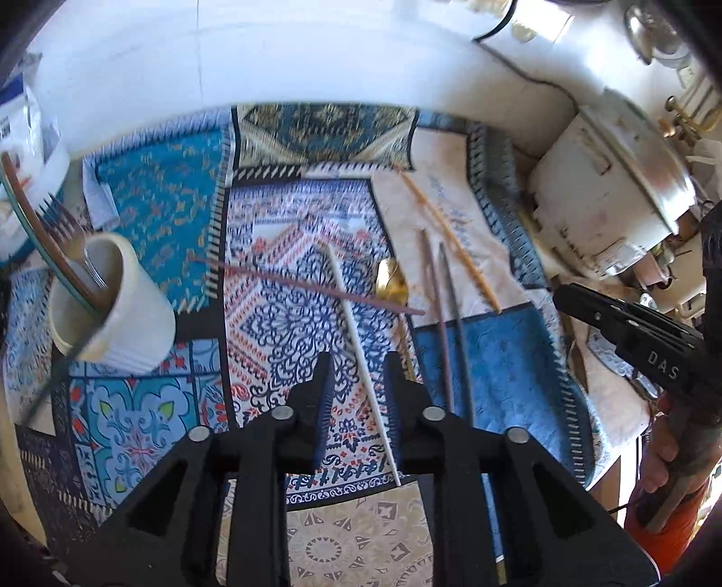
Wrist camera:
Query: the spot at pixel (436,266) further from lens than the patterned mat at pixel (280,325)
Result: Yes.
Query: For this image, determine the depth of the spot at pixel (523,360). Answer in centimeters. Leave out the unit.
Result: 27.2
Query: What's the camera's distance to the gold spoon at pixel (392,282)? Answer in centimeters. Leave out the unit.
Result: 25.8
Query: Say the depth of the brown chopstick at pixel (289,282). Answer in centimeters. Leave out the unit.
Result: 24.7
Query: How far off is the spot at pixel (377,259) from whoever took this picture? Answer in centimeters. Leave out the unit.
Result: 27.6
Query: Which is the more faraway one, the spot at pixel (474,187) or the spot at pixel (264,148)?
Result: spot at pixel (474,187)
Query: From the brown chopstick at pixel (289,282), how far is the gold spoon at pixel (392,282)? Answer in centimeters. Leave out the unit.
Result: 9.5
Query: depth from camera for the spot at pixel (426,272)
Answer in centimeters. Leave out the unit.
Result: 28.6
